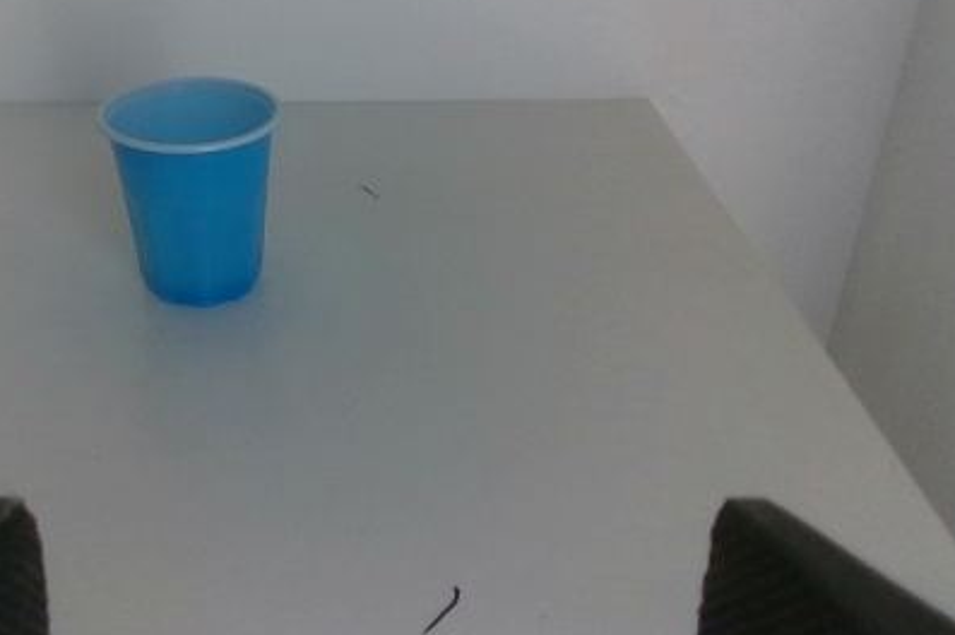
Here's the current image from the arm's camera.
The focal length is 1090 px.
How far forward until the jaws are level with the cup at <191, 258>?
31.3 centimeters.
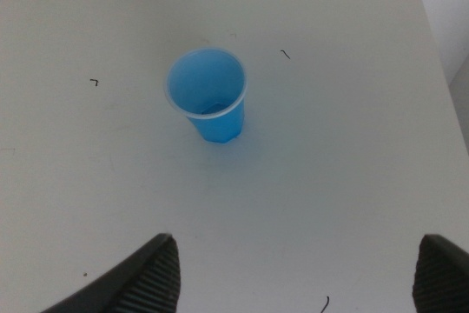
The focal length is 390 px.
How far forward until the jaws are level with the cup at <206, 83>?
27.9 centimeters.
